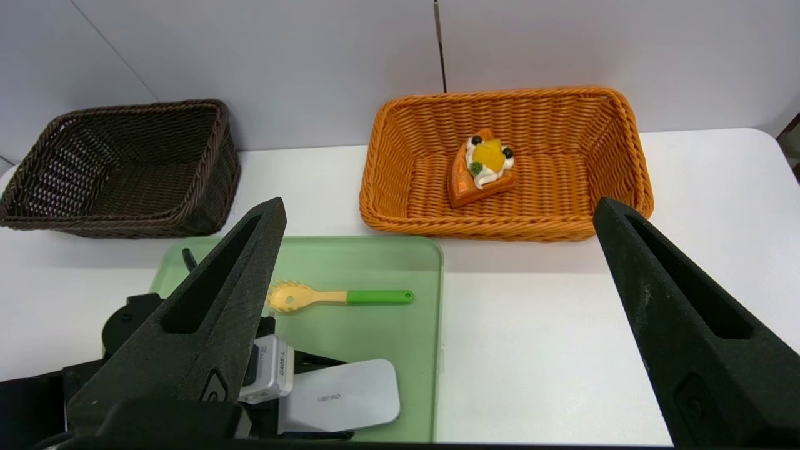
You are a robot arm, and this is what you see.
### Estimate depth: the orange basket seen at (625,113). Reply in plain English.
Roughly 44.9 centimetres.

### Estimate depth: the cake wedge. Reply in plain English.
Roughly 46.8 centimetres.

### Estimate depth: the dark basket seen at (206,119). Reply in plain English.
Roughly 56.7 centimetres.

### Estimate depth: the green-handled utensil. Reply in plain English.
Roughly 46.9 centimetres.

